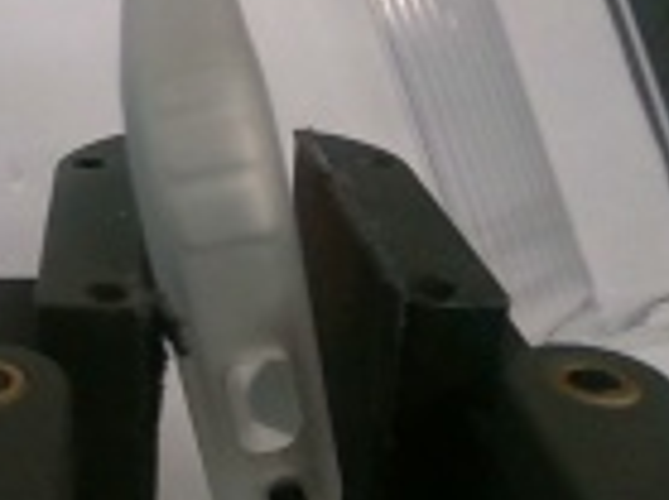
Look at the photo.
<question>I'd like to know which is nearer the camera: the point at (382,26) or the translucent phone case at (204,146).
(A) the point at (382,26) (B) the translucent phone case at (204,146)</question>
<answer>B</answer>
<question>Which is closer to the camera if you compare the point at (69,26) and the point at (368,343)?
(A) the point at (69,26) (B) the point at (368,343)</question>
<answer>B</answer>
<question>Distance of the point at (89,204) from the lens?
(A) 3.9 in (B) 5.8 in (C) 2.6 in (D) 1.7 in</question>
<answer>A</answer>
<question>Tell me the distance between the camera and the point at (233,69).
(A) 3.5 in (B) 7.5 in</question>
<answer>A</answer>
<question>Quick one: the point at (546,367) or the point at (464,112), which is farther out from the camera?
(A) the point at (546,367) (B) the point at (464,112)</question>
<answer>B</answer>
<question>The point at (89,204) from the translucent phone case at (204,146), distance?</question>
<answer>0.7 in.</answer>
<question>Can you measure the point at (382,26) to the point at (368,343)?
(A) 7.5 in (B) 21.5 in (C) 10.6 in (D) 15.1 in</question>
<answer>C</answer>
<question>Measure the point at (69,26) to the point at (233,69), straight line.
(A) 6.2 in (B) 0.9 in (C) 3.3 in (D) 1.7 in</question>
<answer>A</answer>
